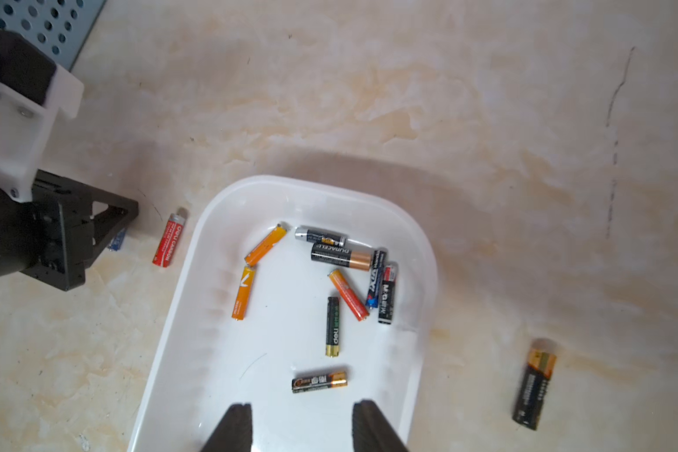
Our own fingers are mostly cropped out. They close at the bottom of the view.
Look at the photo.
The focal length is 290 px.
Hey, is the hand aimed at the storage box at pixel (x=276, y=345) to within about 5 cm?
No.
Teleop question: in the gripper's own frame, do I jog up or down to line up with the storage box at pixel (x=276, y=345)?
down
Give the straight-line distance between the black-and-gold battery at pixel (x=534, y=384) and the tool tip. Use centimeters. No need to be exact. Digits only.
19
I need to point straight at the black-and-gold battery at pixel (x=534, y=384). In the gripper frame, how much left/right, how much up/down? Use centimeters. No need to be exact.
16 right; 7 down
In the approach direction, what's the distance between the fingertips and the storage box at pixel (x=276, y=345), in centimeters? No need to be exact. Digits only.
13
